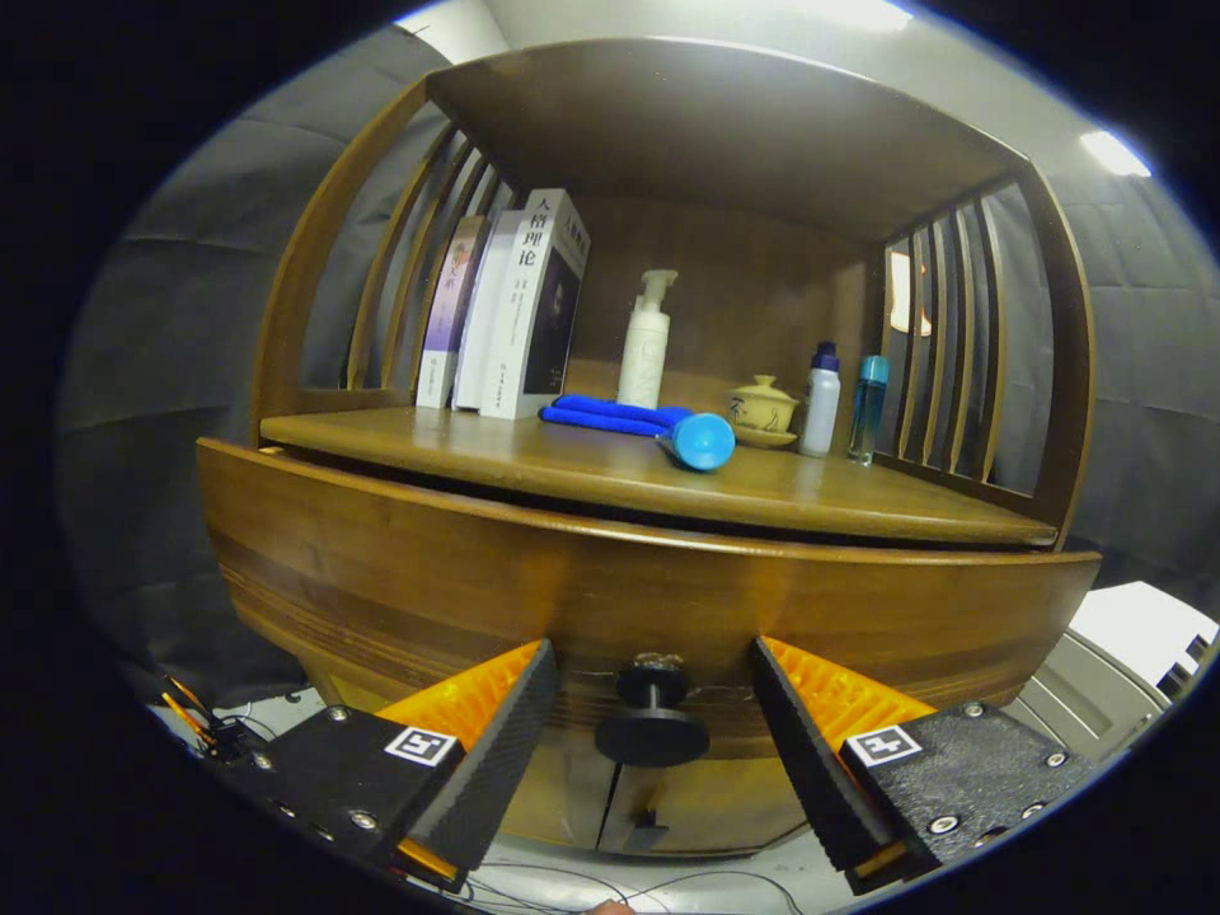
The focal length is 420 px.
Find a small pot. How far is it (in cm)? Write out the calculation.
Pixel: (759, 404)
Opposite edges: (729, 396), (794, 408)
Apparent size = sqrt((794 - 729)^2 + (408 - 396)^2) = 66 px
Actual size ≈ 6.8 cm
Depth = focal length * actual size / apparent size = 420 * 6.8 / 66 = 43.3 cm
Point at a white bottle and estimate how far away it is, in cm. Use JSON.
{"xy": [651, 325], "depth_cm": 39.6}
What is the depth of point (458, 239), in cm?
32.1
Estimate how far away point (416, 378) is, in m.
0.36
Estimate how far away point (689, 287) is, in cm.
48.4
